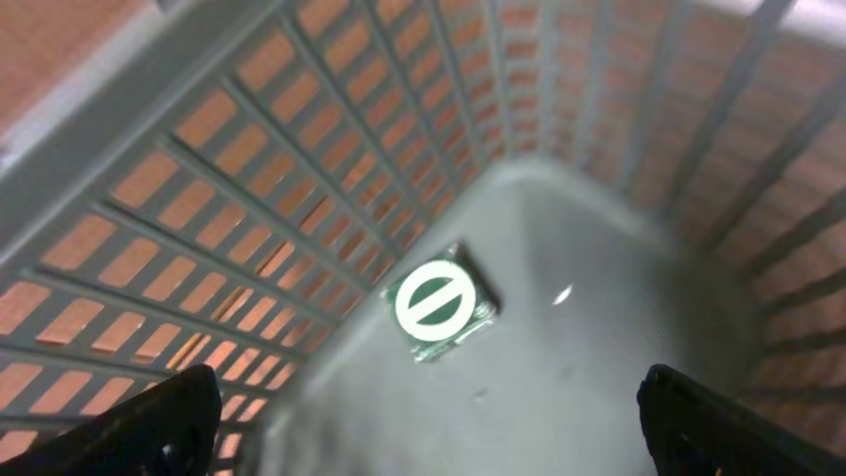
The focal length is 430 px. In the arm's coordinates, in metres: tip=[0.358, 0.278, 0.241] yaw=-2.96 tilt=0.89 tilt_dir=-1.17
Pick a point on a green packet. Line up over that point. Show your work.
Green packet: at (442, 303)
Spot straight below the gripper: (508, 413)
Error right in the image: about -0.040 m
Error up in the image: about 0.074 m
Image right, in the arm's axes = (cos(yaw), sin(yaw)) = (cos(-2.96), sin(-2.96)) = (-0.984, -0.181)
Image up, in the arm's axes = (-sin(yaw), cos(yaw)) = (0.181, -0.984)
Move = error right * image right + error up * image up = -0.040 * (-0.984, -0.181) + 0.074 * (0.181, -0.984) = (0.053, -0.066) m
Target = tip + move = (0.358, 0.278) + (0.053, -0.066) = (0.411, 0.212) m
Distance to move = sqrt(0.053^2 + (-0.066)^2) = 0.085 m
Lined up before the move (within 0.02 m)? 0.085 >= 0.02, so no
